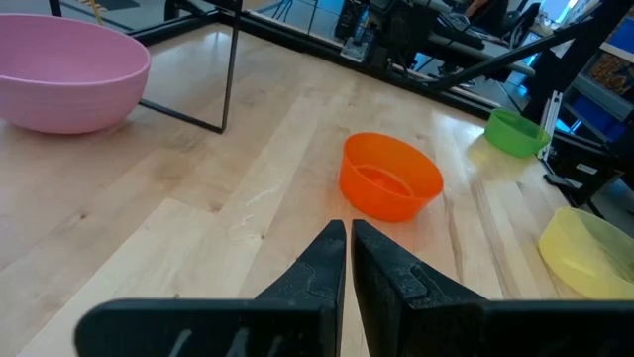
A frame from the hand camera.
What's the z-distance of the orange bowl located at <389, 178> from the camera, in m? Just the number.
0.398
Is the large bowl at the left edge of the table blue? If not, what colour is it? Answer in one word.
Pink
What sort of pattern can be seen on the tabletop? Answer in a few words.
Wood grain in pale planks
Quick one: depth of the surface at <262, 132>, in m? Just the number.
0.394
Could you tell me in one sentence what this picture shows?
A black robot gripper points over a light wooden table with several colourful bowls or cups on it, with a black frame and cluttered equipment in the background.
